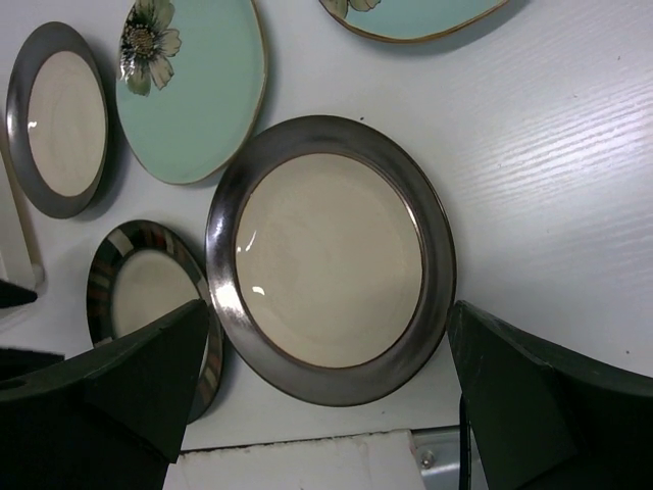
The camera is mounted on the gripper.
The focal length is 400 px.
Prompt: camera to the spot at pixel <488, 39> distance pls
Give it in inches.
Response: about 10.1 inches

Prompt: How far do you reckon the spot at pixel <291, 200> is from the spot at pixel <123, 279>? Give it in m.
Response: about 0.251 metres

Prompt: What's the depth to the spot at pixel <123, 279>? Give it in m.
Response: about 0.463 metres

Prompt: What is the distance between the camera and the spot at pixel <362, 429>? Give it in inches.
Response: about 13.1 inches

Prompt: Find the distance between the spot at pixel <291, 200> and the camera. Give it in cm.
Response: about 34.2 centimetres

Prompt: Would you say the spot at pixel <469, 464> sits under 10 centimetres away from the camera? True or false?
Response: false

